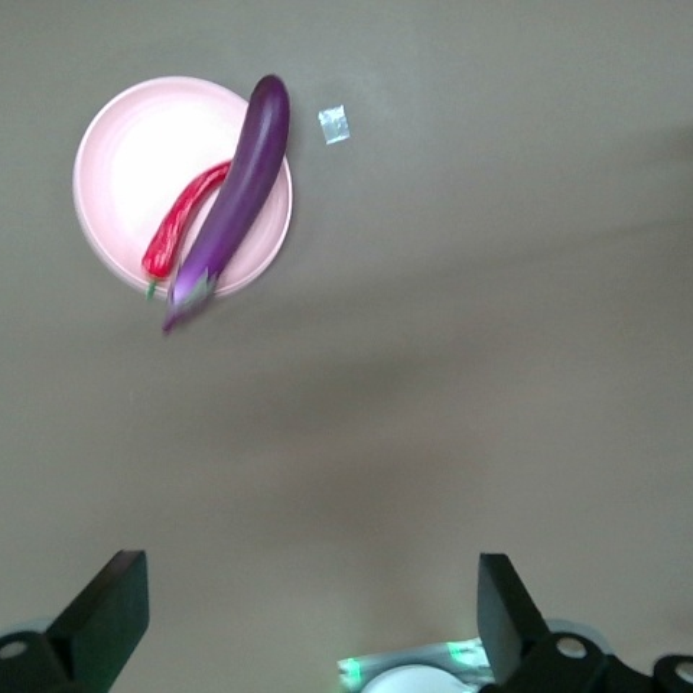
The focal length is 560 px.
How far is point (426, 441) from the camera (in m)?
0.637
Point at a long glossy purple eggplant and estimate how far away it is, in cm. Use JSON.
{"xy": [233, 188], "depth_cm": 49.2}
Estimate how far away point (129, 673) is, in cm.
69.8
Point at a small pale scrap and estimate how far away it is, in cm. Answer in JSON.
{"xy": [334, 127], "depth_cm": 53.8}
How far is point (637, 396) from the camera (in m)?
0.641
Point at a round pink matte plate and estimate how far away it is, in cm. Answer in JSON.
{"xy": [123, 160], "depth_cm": 52.5}
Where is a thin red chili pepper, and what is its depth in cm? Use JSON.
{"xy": [181, 218], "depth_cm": 52.1}
